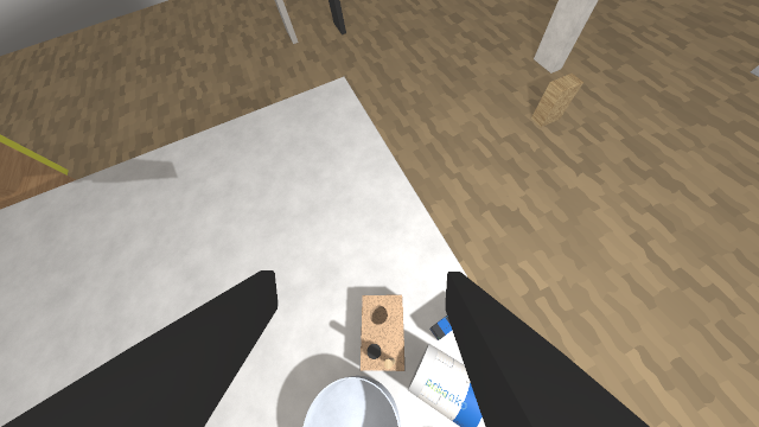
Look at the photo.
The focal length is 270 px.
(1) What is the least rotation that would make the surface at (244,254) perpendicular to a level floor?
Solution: 90°
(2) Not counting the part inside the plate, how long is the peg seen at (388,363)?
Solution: 6.8 cm
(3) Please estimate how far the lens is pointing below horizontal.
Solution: 62°
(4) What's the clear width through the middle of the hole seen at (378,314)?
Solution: 2.9 cm
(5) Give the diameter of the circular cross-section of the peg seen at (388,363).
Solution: 1.1 cm
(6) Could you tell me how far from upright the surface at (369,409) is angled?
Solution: 90°
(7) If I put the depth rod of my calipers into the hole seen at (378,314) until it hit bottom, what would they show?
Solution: 2.7 cm
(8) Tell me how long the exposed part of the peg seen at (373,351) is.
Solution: 1.0 cm
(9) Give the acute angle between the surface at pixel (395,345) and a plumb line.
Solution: 90°
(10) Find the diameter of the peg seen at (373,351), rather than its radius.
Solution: 2.1 cm
